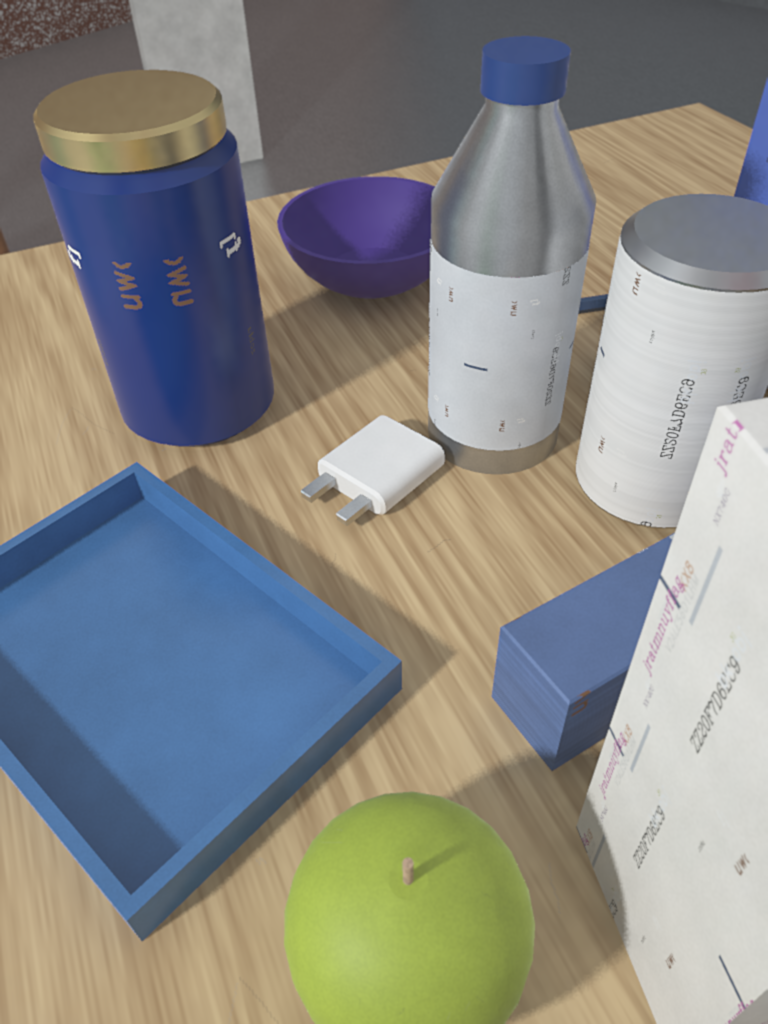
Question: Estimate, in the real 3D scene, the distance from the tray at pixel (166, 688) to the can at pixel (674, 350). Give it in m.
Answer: ~0.220 m.

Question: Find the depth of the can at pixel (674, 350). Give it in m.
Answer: ~0.288 m.

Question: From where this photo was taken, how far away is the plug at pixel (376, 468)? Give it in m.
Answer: ~0.365 m.

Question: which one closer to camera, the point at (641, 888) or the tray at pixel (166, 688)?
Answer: The point at (641, 888).

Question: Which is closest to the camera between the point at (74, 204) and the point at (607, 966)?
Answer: The point at (607, 966).

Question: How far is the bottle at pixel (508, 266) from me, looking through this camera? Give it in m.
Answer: ~0.305 m.

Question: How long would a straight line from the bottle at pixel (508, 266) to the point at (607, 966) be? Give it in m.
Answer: ~0.234 m.

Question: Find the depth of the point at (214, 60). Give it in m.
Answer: ~2.118 m.

